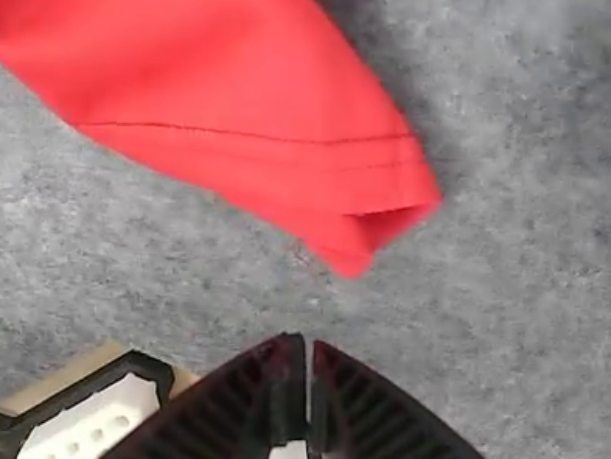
- point (145, 274) range from camera: 22 centimetres
- the red shirt seen at (233, 72) observed depth: 17 centimetres
- the red shirt seen at (233, 72) to point (377, 91) straight line: 3 centimetres
